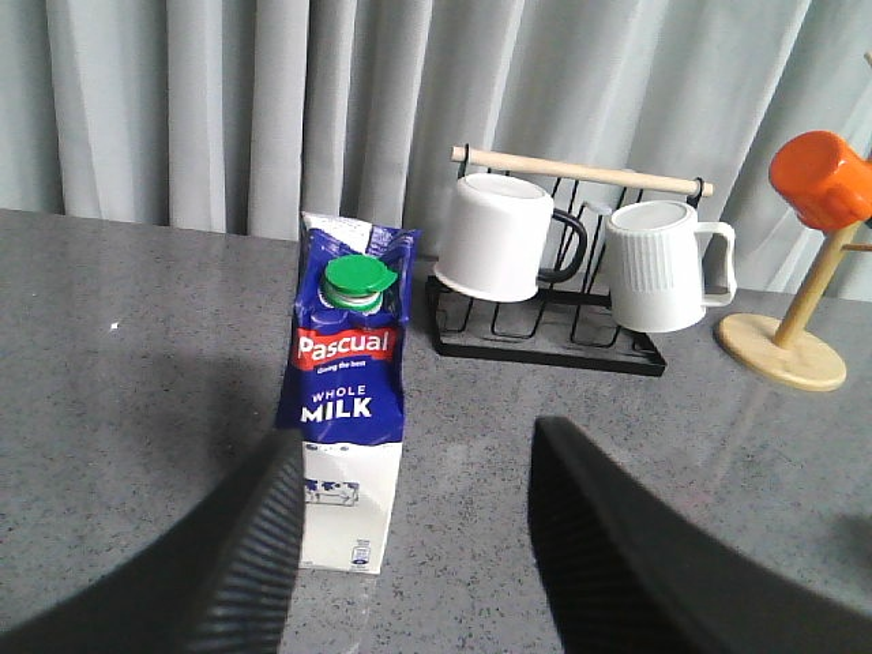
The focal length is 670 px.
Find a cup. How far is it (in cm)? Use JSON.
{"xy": [651, 251], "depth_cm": 57.2}
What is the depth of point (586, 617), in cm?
8.7
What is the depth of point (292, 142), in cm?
70.7
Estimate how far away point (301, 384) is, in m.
0.322
